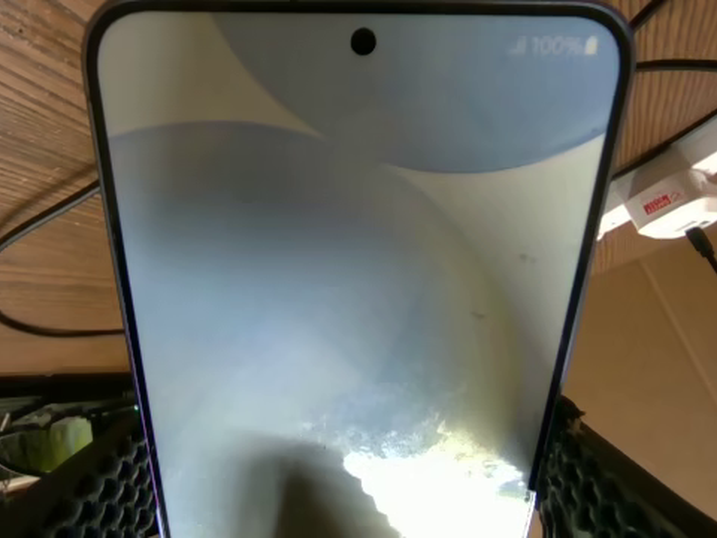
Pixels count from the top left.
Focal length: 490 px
If you measured straight from pixel 253,160 to pixel 556,338 with a ruler, what would you get in cm?
About 5.7 cm
distance from pixel 469,230 to pixel 120,444 in cm?
About 6.8 cm
What is the depth value of pixel 469,230 in cm?
About 7.4 cm
Is pixel 507,147 in front of pixel 242,483, as seen from the camera? Yes or no?
Yes
I'm checking: pixel 253,160 further than 20 cm from the camera? Yes or no?
No
distance camera pixel 480,362
[cm]
About 8.4 cm
Based on this photo, what's the distance between pixel 242,483 and pixel 480,362 in cm?
About 5.0 cm
